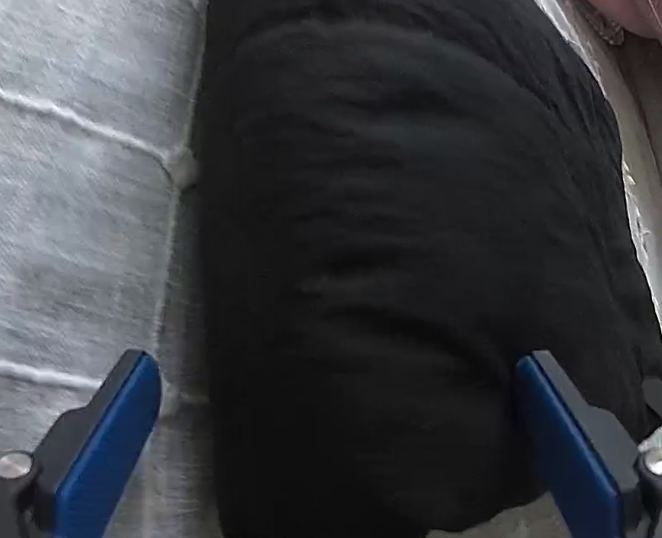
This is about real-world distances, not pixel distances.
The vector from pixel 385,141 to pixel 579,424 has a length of 81mm.
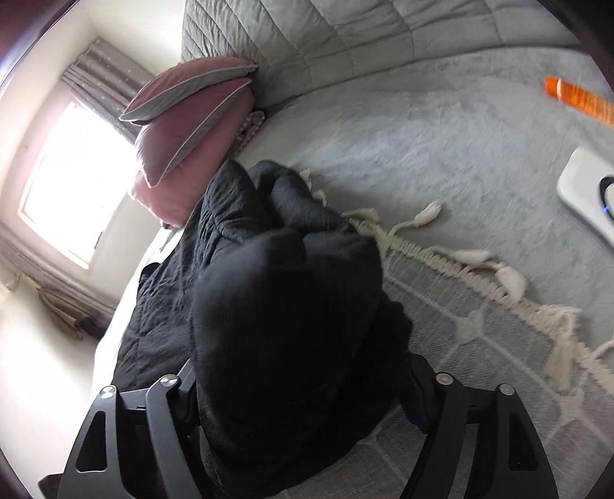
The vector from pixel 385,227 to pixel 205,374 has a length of 145mm.
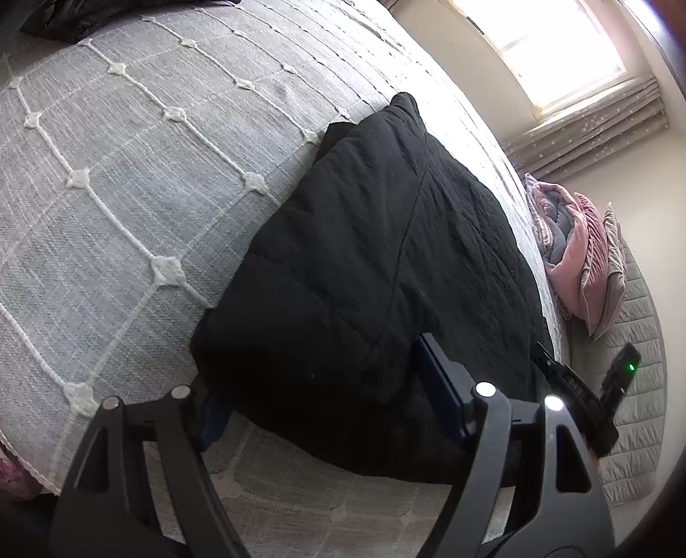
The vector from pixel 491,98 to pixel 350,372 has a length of 2549mm.
